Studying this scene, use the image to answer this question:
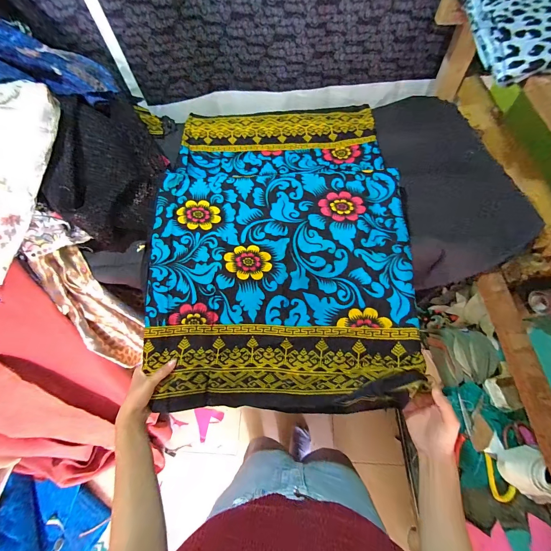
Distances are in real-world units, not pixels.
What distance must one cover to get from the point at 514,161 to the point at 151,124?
2.836 feet

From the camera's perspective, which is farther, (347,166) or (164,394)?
(347,166)

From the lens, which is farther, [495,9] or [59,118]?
[59,118]

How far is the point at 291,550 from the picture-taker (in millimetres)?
253

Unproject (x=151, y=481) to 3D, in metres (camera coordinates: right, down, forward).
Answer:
(-0.186, 0.308, 0.412)

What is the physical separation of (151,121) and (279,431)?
1.164m

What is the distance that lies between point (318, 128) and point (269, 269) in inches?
16.74

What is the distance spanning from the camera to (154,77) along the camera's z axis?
79.7 cm

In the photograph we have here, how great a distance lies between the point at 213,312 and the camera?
1.707ft

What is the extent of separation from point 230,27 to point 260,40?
3.18 inches

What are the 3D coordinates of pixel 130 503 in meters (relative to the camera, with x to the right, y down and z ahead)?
(-0.201, 0.316, 0.382)

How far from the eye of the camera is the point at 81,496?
1055 millimetres

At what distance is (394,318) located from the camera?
46.5 centimetres

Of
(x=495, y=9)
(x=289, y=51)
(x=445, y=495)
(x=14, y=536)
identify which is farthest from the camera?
(x=14, y=536)

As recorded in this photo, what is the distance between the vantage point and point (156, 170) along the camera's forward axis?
63.0 centimetres

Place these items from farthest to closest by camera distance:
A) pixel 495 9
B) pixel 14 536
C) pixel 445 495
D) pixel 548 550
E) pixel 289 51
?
pixel 14 536 → pixel 289 51 → pixel 548 550 → pixel 495 9 → pixel 445 495

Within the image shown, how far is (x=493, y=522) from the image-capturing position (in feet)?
1.775

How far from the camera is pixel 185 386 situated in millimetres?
487

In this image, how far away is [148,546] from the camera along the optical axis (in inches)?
14.18

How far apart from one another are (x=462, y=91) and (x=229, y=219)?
748mm

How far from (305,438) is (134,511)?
0.850m

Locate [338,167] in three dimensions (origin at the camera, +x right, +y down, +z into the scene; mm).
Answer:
(149, -255, 655)

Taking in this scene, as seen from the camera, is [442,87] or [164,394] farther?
[442,87]
